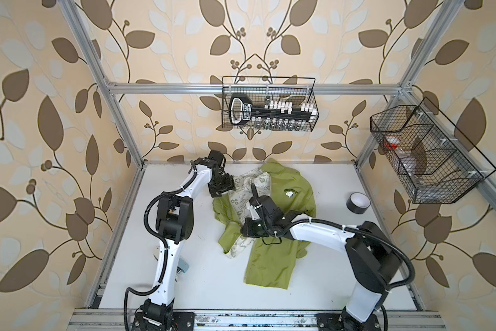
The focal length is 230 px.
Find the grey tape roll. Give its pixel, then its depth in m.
(358, 203), 1.077 m
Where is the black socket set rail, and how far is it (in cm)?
(270, 114), 85.8 cm
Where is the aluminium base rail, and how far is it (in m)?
(86, 324), 0.770 m
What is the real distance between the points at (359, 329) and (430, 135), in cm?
66.4
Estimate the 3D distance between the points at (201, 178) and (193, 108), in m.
0.44
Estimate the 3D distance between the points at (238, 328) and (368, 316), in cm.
39.5
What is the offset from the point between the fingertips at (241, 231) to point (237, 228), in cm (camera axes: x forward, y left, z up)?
-0.2, 1.8, 1.1
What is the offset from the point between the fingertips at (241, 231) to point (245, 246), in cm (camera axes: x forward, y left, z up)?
2.4, -1.6, -6.4
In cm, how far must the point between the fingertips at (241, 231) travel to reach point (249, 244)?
7.7
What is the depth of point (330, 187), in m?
1.12
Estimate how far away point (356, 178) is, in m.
1.18
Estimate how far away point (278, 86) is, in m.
0.91
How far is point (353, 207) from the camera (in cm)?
102.3
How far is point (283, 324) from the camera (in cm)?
76.7
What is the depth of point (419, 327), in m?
0.77
